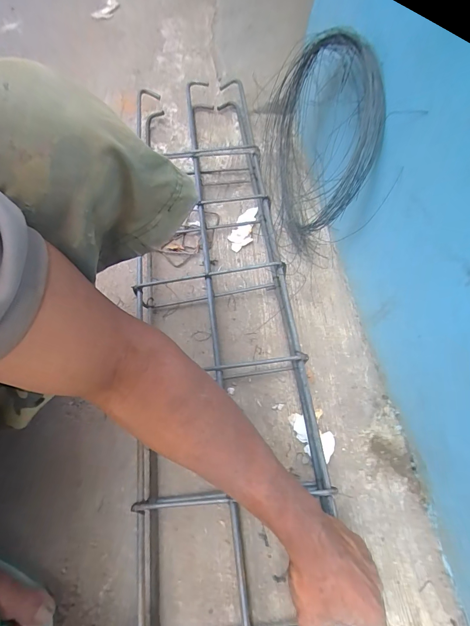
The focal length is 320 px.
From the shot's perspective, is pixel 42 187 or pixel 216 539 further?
pixel 216 539

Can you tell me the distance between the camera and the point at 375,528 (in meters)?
0.417

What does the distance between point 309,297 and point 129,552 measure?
0.454 metres

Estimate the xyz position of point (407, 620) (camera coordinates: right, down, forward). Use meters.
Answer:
(0.203, 0.362, 0.379)

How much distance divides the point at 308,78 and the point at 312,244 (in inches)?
11.47

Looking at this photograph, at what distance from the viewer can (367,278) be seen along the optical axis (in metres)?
0.531

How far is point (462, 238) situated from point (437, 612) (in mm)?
433

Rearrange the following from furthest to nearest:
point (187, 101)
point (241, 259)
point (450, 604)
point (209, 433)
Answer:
point (187, 101) → point (241, 259) → point (450, 604) → point (209, 433)

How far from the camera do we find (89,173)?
19.3cm

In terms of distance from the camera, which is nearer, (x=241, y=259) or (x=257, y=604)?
(x=257, y=604)

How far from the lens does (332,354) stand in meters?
0.518

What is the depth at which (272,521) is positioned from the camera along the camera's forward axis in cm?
28.2

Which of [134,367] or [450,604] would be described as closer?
[134,367]

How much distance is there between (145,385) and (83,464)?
303 mm

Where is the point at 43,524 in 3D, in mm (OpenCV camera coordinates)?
(-247, 274, 416)

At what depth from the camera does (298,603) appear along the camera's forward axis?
0.288 meters

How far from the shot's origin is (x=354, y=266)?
1.840ft

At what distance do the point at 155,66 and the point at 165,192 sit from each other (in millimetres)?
776

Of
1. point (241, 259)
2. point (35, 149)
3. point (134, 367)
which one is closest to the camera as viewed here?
point (35, 149)

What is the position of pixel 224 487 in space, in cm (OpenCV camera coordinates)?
(-0.9, 15.1, 27.8)

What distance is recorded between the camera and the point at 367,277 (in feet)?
1.744

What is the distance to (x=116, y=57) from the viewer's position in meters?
0.865

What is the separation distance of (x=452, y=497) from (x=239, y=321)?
36.9cm
